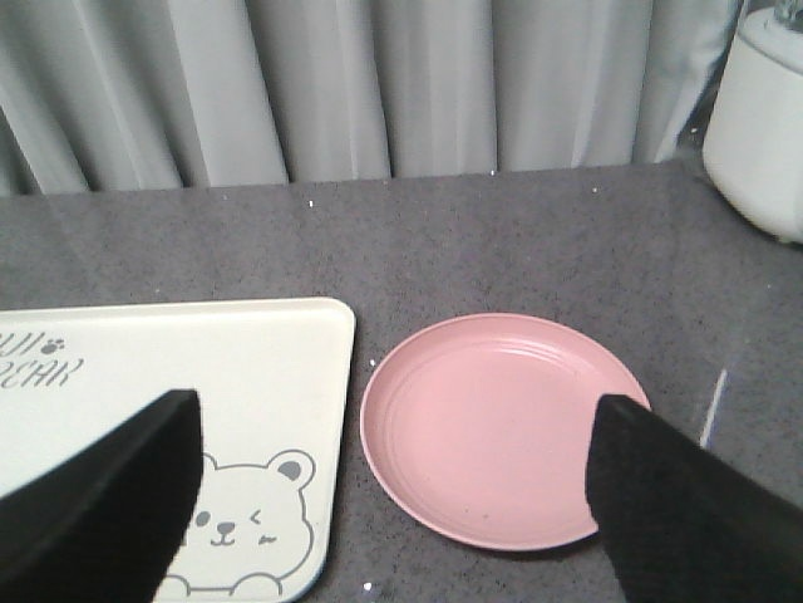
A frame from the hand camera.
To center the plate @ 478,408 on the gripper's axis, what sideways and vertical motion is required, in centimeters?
right: 6.1 cm, down: 18.3 cm
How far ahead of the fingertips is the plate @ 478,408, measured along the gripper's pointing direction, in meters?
0.298 m
